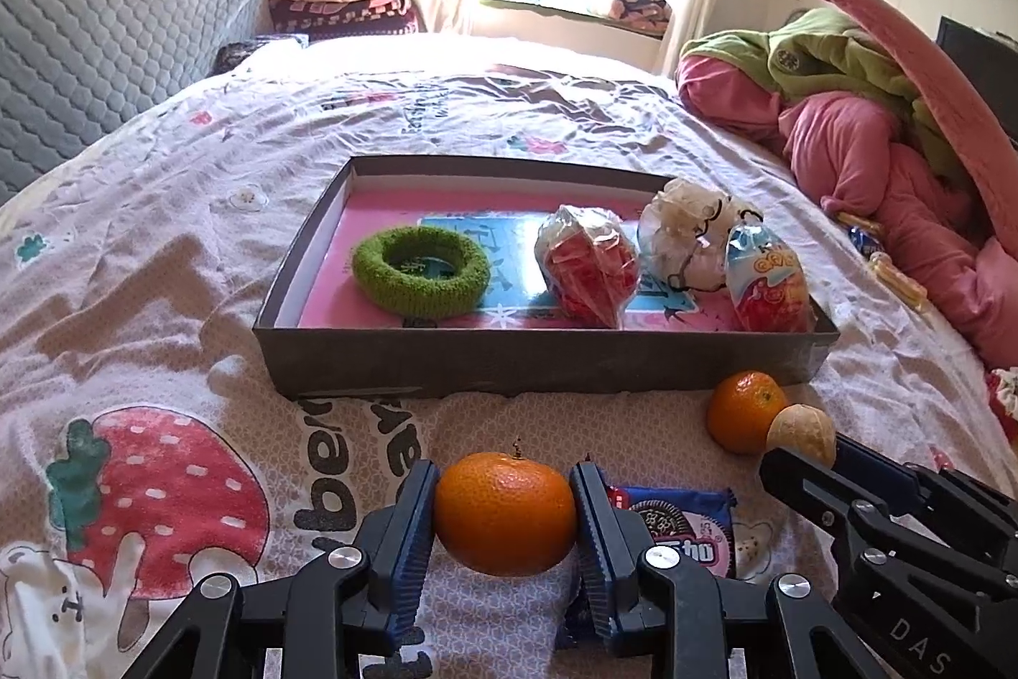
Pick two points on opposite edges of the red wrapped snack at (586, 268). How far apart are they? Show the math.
Physical size ~ 4.5 cm
Endpoints: (550, 289), (632, 244)
Size in pixels = sqrt((632 - 550)**2 + (289 - 244)**2) = 94 px
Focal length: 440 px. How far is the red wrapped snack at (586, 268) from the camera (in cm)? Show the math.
Depth = focal length * physical size / size in pixels = 440 * 4.5 / 94 = 21.1 cm
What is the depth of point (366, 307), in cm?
21.7
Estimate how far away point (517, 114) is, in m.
0.540
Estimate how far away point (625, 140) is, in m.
0.532
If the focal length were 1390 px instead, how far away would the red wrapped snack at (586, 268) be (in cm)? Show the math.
Depth = focal length * physical size / size in pixels = 1390 * 4.5 / 94 = 66.5 cm
